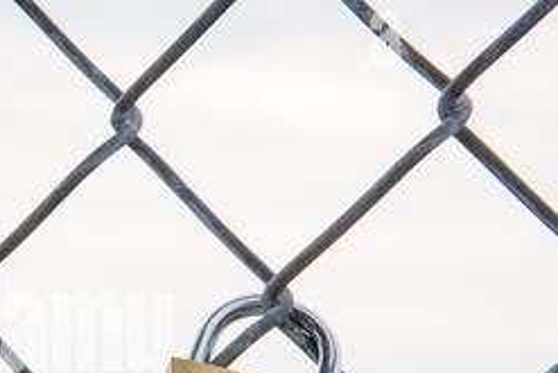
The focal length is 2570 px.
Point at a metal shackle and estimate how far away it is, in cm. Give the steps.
Location: (299, 317)
Edge pixels: (206, 319), (337, 358)
Apparent span = sqrt((337 - 206)^2 + (358 - 319)^2) = 137 px
Real span: about 3.1 cm
Depth = focal length * real span / apparent span = 2570 * 3.1 / 137 = 58.2 cm
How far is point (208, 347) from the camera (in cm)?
58.6
